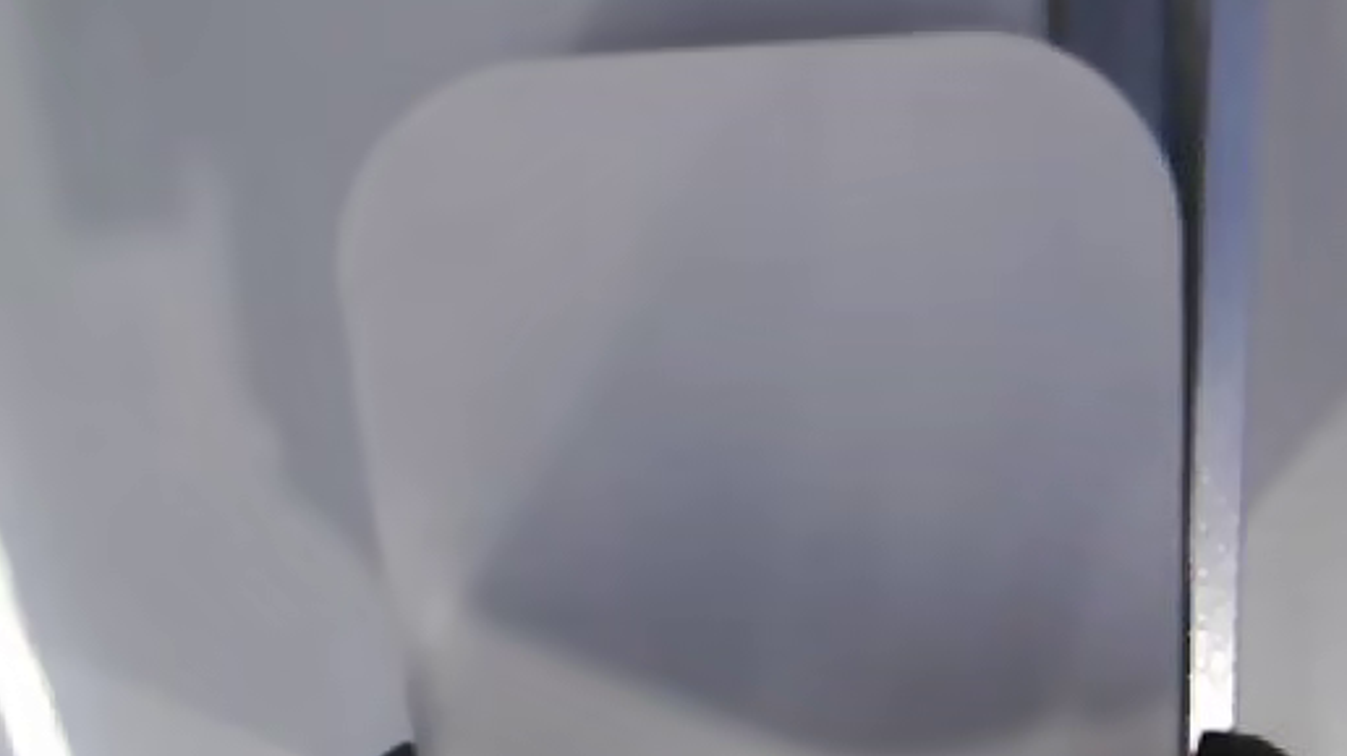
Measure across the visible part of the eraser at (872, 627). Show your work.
Real size ≈ 6.1 cm
Edges: (401, 627), (1180, 627)
Size in the image = 1180 - 401 = 779 px
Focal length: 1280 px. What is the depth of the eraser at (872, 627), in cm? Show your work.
Depth = focal length · real size / size in the image = 1280 · 6.1 / 779 = 10.0 cm
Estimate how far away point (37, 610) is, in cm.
13.7
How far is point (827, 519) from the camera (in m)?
0.099
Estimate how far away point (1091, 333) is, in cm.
9.6
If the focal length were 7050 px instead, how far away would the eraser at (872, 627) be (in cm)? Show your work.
Depth = focal length · real size / size in the image = 7050 · 6.1 / 779 = 55.2 cm
